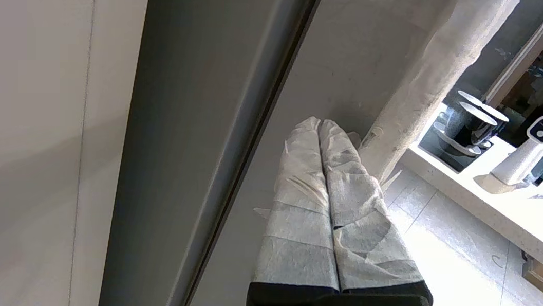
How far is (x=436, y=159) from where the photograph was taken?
60.5 centimetres

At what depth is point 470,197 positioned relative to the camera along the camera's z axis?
0.575 m

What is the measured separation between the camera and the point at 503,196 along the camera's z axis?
603 millimetres

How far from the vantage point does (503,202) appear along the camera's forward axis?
23.30 inches
